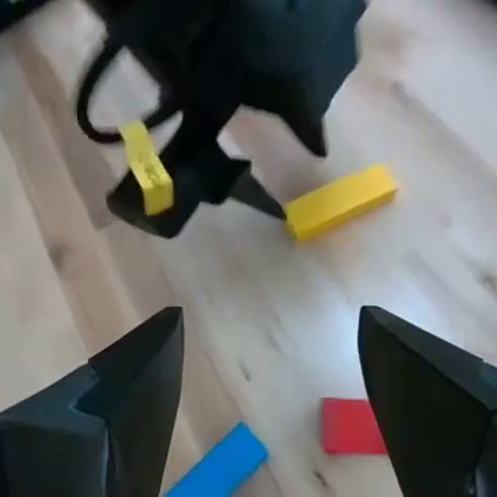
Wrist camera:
If I want to set a napkin beside the blue block at (214, 463) on the side away from the red block at (352, 424), which side of the blue block at (214, 463) is that in the image, left or right? Left.
Suppose the blue block at (214, 463) is rotated so it points at the red block at (352, 424). Does it then point left or right in the camera's view? Right.
